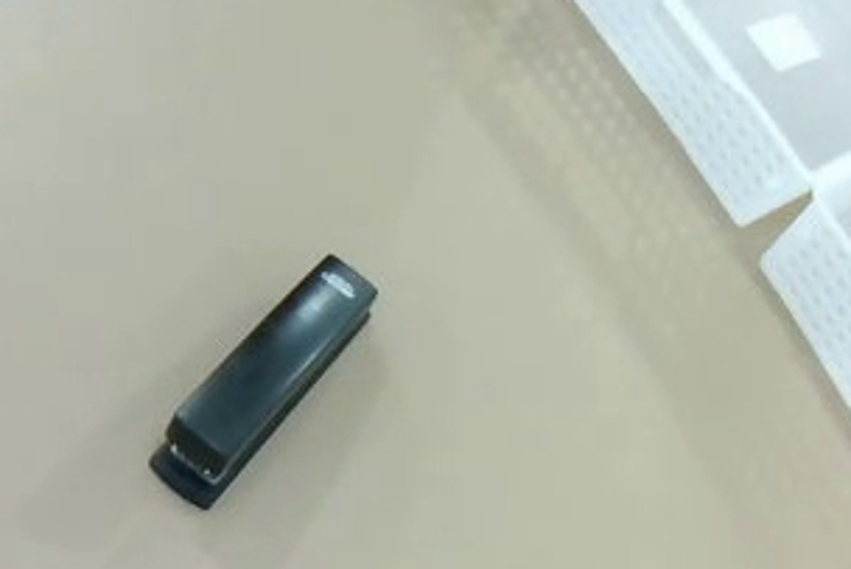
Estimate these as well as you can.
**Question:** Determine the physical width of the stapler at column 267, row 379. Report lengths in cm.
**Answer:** ~3.5 centimeters

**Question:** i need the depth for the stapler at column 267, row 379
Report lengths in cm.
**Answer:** ~39.4 centimeters

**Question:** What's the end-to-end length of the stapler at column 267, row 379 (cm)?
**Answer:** ~11.9 centimeters

